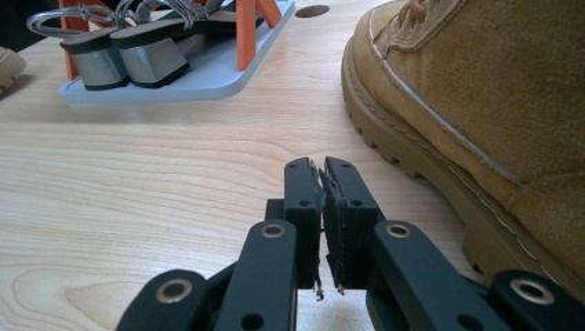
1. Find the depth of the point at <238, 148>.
Approx. 231 mm
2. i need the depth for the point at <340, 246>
Approx. 79 mm
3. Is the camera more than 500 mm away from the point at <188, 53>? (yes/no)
No
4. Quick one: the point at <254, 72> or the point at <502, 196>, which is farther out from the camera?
The point at <254, 72>
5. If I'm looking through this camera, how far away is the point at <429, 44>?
Approx. 116 mm
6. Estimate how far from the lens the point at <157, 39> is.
Approx. 289 mm
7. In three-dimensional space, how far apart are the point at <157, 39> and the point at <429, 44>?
Approx. 263 mm
